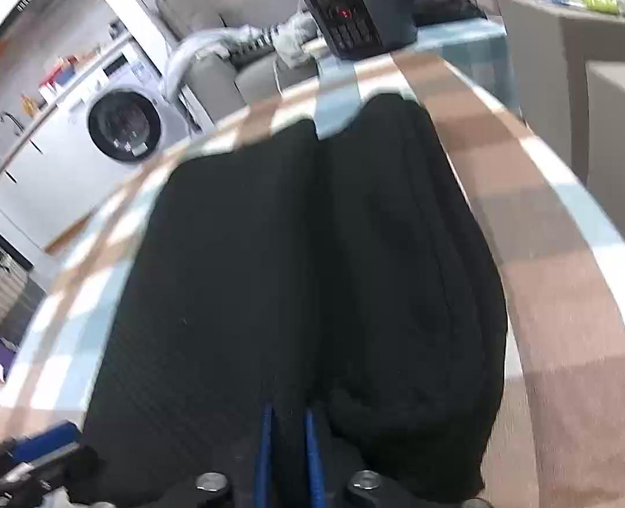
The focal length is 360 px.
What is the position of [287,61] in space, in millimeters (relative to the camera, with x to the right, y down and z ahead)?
(-96, -907, 1491)

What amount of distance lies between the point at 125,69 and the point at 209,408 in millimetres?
2106

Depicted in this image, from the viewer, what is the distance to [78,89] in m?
1.63

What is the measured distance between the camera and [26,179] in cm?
197.2

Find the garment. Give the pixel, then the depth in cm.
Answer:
(222,302), 21.9 cm

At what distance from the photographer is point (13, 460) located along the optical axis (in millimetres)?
139

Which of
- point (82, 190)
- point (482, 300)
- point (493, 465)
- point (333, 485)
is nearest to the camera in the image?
point (333, 485)

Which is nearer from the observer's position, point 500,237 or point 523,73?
point 500,237

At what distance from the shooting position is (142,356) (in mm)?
221

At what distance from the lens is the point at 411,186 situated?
216 mm

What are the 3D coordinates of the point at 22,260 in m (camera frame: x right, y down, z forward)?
(-2.373, -0.079, 2.237)

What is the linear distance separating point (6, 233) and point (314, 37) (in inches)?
104.61

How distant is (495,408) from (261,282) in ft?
0.47

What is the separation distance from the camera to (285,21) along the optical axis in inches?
76.96

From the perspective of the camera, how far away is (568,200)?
0.636 feet

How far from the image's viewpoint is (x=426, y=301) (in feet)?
0.56

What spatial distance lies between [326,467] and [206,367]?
135 mm

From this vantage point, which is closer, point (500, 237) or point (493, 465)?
point (493, 465)
